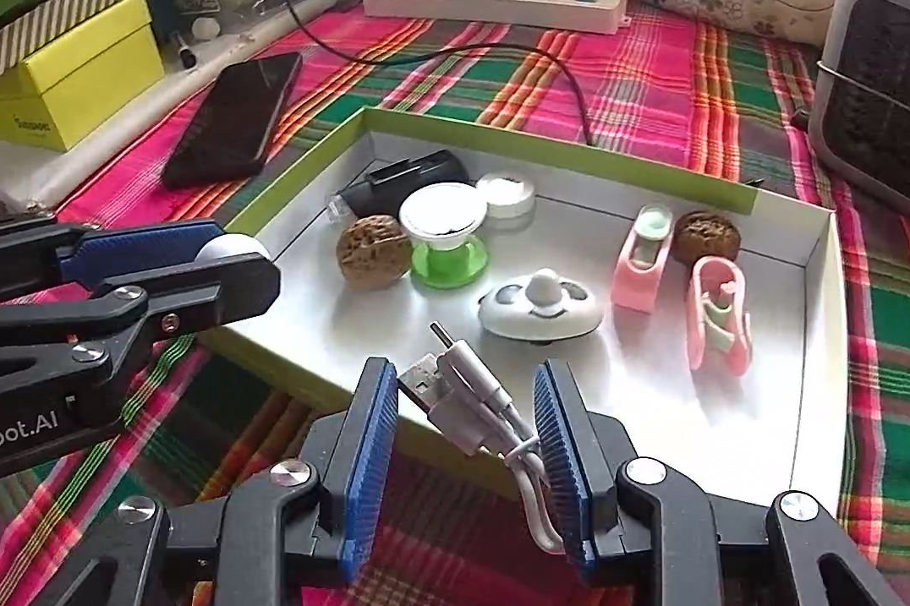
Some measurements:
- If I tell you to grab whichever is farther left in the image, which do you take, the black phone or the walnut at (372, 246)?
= the black phone
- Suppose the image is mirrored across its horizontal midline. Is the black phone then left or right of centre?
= left
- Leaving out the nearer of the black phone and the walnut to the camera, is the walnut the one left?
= no
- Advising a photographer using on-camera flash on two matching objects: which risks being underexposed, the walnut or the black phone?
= the black phone
